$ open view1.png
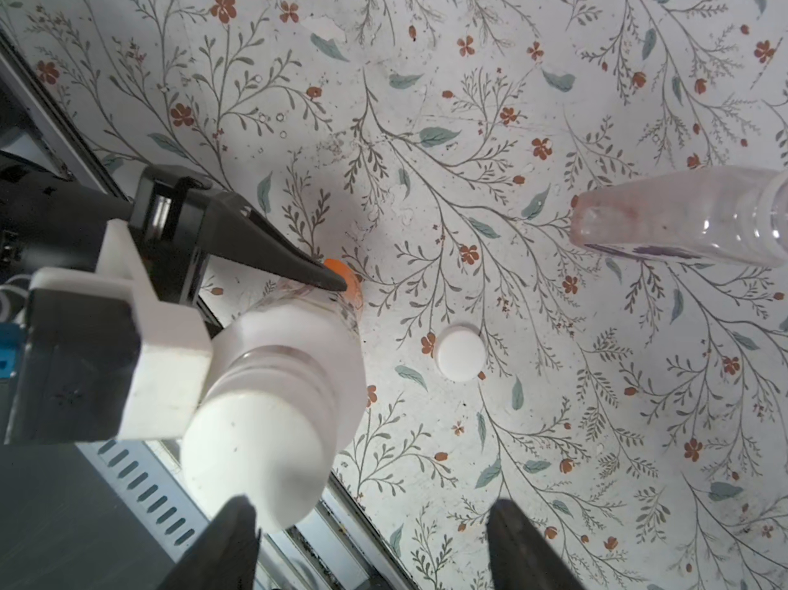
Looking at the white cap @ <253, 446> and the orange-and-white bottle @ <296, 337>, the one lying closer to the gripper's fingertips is the white cap.
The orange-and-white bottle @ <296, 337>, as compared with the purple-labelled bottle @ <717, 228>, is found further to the left in the image.
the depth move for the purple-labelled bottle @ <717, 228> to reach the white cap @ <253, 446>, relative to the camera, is closer
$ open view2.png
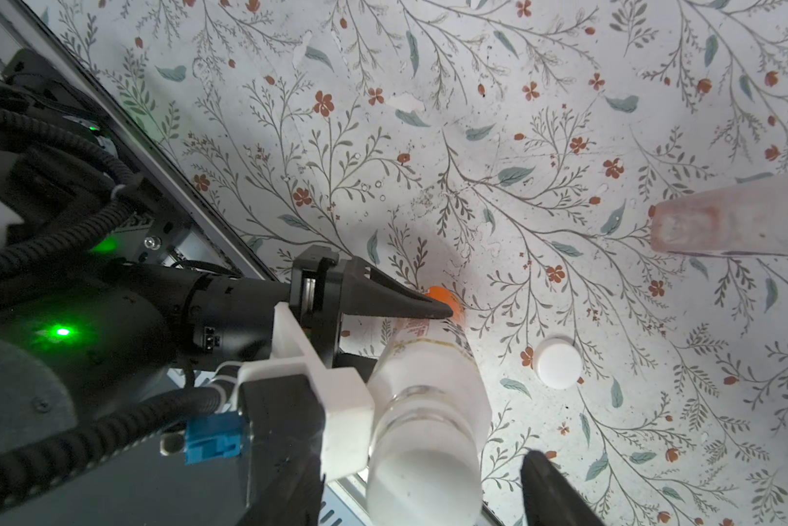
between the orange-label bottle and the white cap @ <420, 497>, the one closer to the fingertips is the white cap.
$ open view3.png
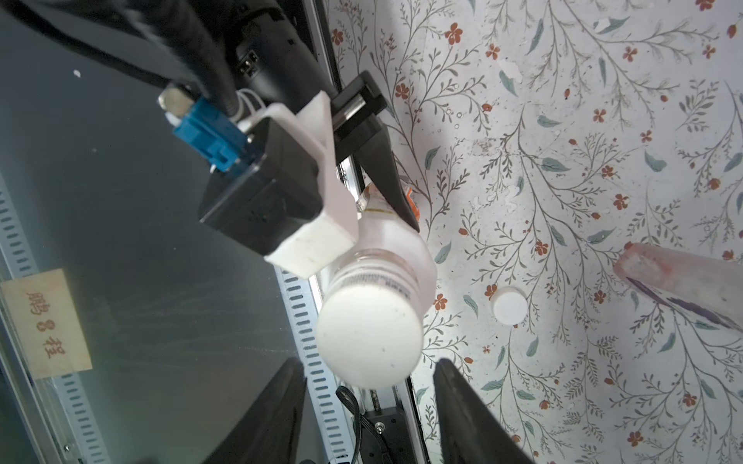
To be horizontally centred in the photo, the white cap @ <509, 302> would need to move left.
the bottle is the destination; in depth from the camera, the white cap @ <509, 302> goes closer
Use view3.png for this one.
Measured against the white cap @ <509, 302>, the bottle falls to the left in the image.
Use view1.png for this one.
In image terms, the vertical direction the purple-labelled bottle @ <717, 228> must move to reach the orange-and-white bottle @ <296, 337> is down.
